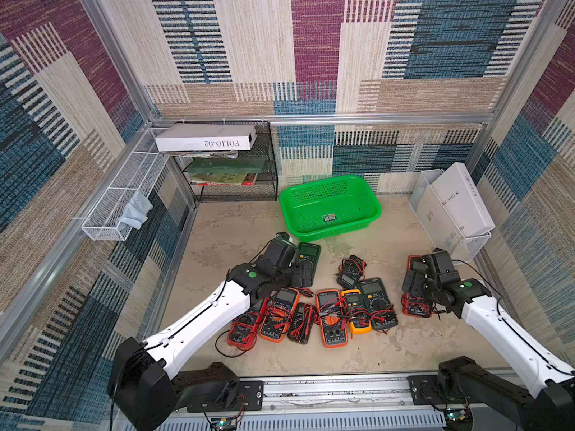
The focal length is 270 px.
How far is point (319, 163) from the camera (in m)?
1.141
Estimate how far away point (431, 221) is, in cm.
104.6
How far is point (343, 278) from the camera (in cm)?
93.5
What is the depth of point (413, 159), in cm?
113.3
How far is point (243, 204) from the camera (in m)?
1.213
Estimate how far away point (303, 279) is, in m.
0.728
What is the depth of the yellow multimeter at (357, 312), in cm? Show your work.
Edge pixels: (352, 289), (362, 334)
True size ≈ 14.4 cm
Size in pixels = √((362 − 352)² + (334 − 289)²) = 46 px
Depth = focal length × true size ÷ size in pixels = 270 × 14.4 ÷ 46 = 84.5 cm
